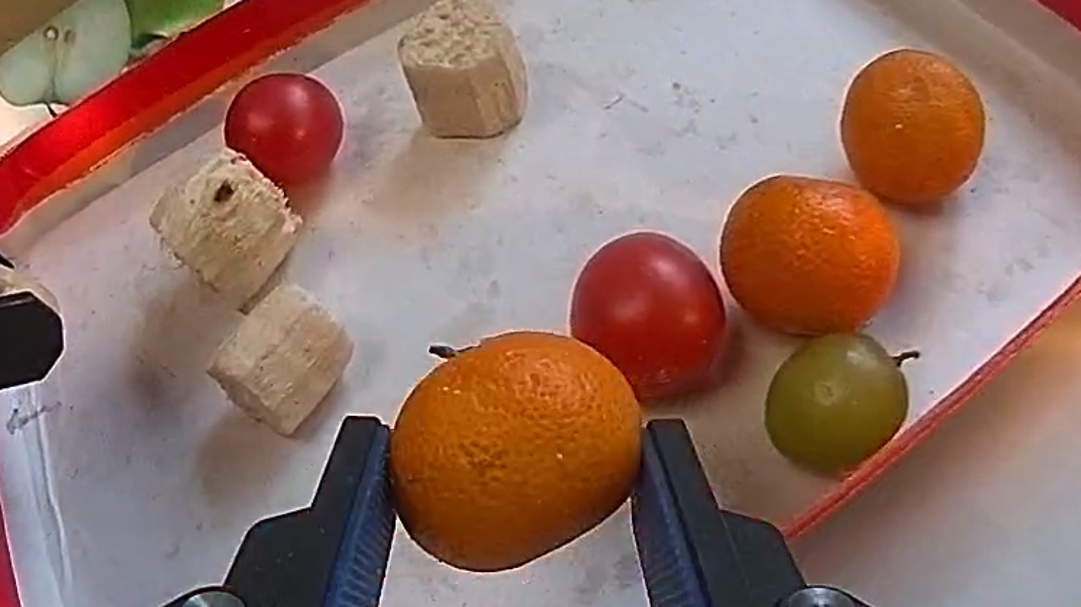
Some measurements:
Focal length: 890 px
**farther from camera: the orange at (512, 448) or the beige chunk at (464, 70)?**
The beige chunk.

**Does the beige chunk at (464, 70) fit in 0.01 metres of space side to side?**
No.

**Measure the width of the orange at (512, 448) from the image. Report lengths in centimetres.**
3.4 centimetres.

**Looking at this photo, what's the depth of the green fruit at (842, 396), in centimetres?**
15.3 centimetres.

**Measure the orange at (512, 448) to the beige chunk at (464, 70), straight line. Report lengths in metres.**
0.129 metres.

